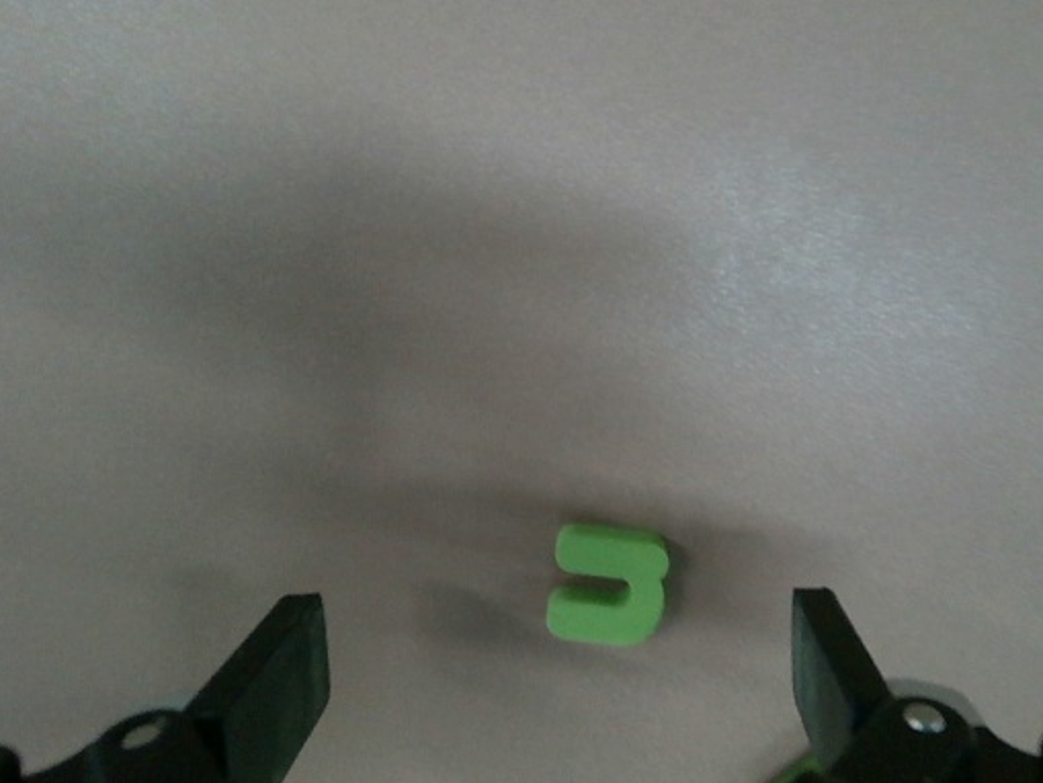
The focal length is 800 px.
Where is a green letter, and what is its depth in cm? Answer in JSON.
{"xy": [648, 595], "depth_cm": 16.8}
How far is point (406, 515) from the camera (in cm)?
17.1
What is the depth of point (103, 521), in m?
0.17
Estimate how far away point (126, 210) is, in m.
0.17
